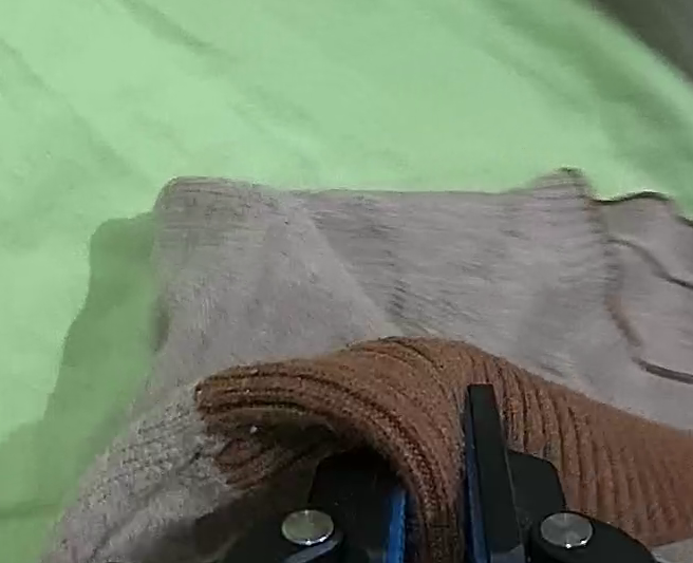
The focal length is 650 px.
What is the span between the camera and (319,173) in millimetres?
178

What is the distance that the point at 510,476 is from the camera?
0.279 feet

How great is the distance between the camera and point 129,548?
0.111 m

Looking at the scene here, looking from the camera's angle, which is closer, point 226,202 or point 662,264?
point 226,202

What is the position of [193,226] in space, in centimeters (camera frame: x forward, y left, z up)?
(15.8, 3.8, 1.3)

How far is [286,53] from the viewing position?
0.179 m

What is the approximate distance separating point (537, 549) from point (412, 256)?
0.122 meters

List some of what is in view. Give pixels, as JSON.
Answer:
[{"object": "beige sweater", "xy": [449, 265]}]

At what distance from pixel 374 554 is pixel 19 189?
0.133 metres

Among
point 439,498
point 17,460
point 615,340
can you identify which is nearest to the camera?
point 439,498

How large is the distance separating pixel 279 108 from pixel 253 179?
2.2 centimetres

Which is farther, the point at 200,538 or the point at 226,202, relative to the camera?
the point at 226,202

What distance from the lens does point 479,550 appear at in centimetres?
7.3

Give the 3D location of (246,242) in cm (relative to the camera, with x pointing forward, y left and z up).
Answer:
(15.8, 2.5, 0.9)

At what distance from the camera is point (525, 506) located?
8.0cm

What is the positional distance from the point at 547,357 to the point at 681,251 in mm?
96

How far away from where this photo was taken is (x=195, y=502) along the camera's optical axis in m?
0.114

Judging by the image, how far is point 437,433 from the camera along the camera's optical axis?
9.3cm
